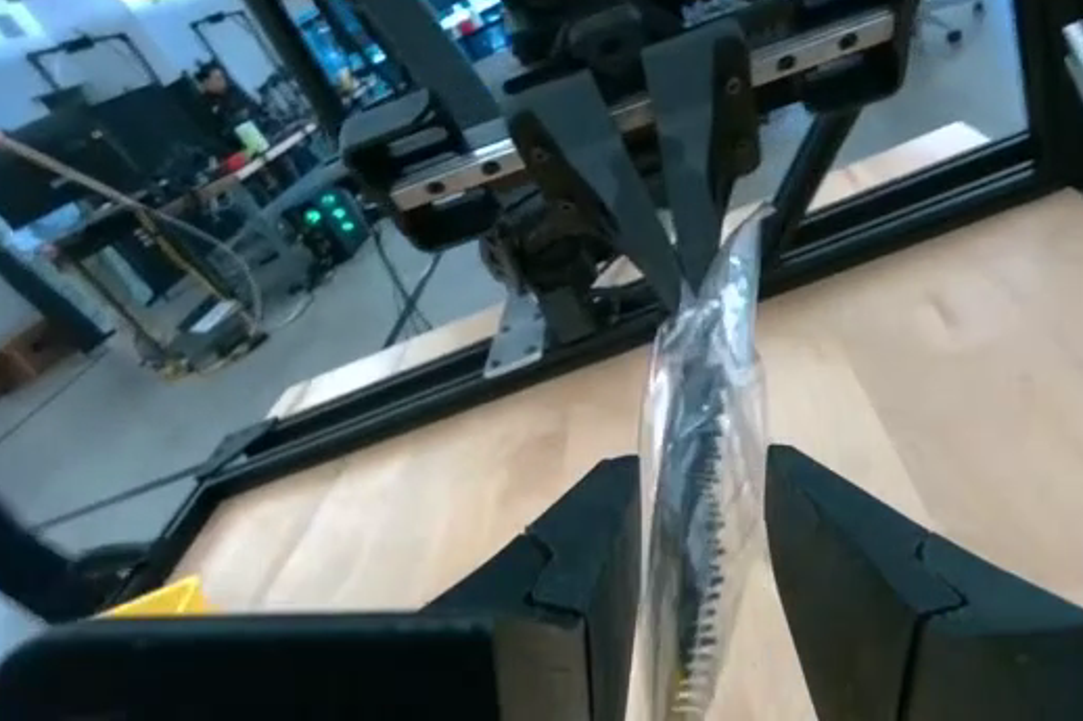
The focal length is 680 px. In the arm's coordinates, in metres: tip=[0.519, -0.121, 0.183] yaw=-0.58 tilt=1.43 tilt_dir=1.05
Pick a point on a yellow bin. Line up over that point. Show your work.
Yellow bin: at (180, 594)
Spot straight below the gripper: below the image
Error right in the image ≈ -0.346 m
Error up in the image ≈ 0.187 m
Image right, in the arm's axes = (cos(yaw), sin(yaw)) = (cos(-0.58), sin(-0.58)) = (0.836, -0.548)
Image up, in the arm's axes = (-sin(yaw), cos(yaw)) = (0.548, 0.836)
Move = error right * image right + error up * image up = -0.346 * (0.836, -0.548) + 0.187 * (0.548, 0.836) = (-0.187, 0.346) m
Goal = tip + move = (0.519, -0.121) + (-0.187, 0.346) = (0.332, 0.225) m
Distance to move = sqrt((-0.187)^2 + 0.346^2) = 0.393 m
Lined up before moving (within 0.02 m)? 0.393 >= 0.02, so no
